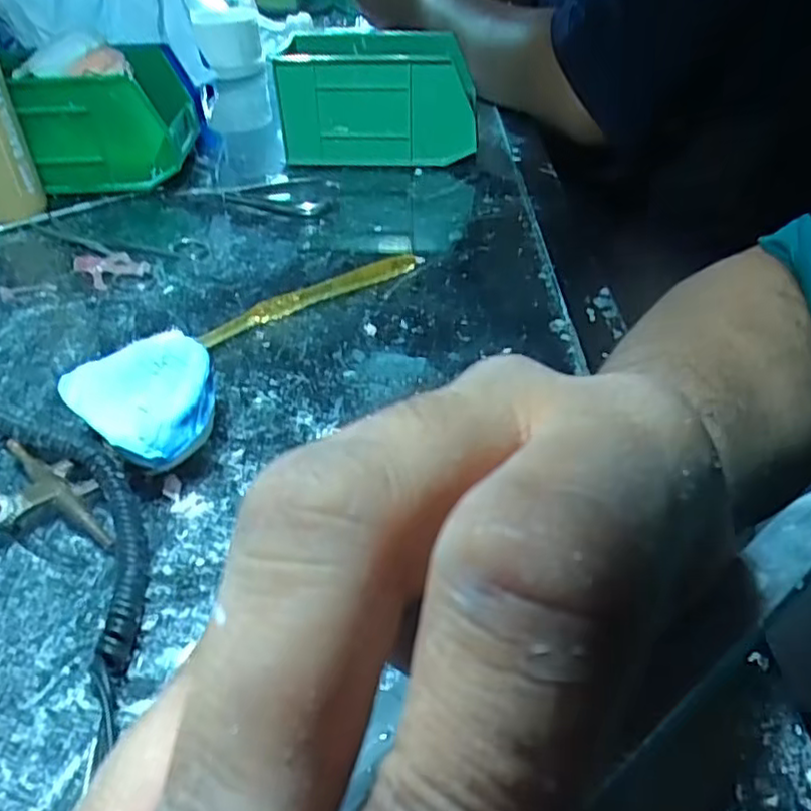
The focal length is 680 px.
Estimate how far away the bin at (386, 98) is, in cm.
59.9
